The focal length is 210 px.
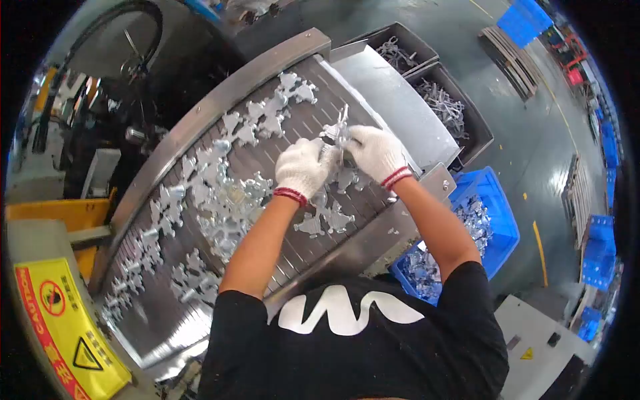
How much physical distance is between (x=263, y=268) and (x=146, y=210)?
0.521m

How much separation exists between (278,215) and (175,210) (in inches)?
15.21

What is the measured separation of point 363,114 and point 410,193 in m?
0.280

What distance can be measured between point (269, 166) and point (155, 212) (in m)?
0.411

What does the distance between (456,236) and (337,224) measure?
0.949 feet

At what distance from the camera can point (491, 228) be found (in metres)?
0.656

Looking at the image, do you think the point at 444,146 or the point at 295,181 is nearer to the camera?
the point at 295,181

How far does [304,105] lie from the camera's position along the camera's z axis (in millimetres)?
502

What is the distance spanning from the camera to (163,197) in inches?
19.91

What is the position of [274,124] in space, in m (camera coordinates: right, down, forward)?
(-0.116, -0.231, 0.498)

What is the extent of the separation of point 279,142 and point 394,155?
294 mm

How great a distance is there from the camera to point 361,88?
719mm

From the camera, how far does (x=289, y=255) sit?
0.530 m

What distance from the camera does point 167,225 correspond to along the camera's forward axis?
505 millimetres

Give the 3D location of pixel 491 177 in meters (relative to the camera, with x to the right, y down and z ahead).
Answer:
(0.621, -0.124, 0.525)

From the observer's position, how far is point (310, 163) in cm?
39.4

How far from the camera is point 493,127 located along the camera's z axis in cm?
158.5

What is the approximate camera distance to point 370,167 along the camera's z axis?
0.388m

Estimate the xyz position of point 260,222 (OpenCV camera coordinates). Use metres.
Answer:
(-0.104, 0.019, 0.363)
